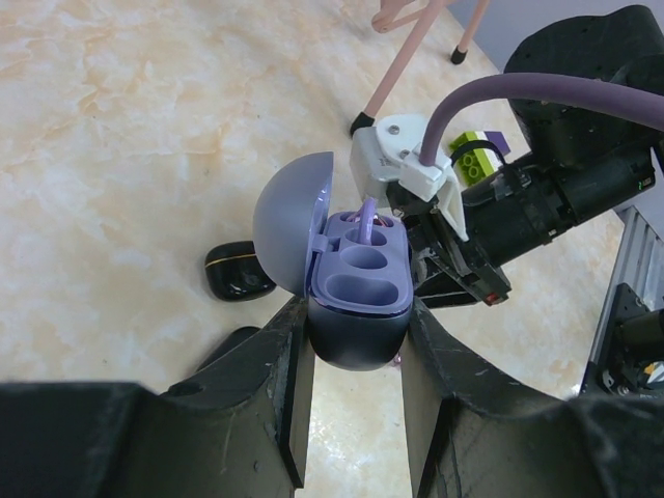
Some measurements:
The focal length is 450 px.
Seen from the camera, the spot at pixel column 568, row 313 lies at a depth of 55.2 cm.
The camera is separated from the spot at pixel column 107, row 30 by 38.2 cm.
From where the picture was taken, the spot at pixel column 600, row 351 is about 54.8 cm away.
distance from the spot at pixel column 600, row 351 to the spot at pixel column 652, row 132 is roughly 41.1 cm
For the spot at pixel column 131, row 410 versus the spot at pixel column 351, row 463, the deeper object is the spot at pixel column 351, row 463.
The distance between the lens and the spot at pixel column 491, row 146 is 50.1 cm.
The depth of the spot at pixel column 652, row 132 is 22.7 cm.
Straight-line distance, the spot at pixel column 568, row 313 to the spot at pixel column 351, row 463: 36.6 cm.
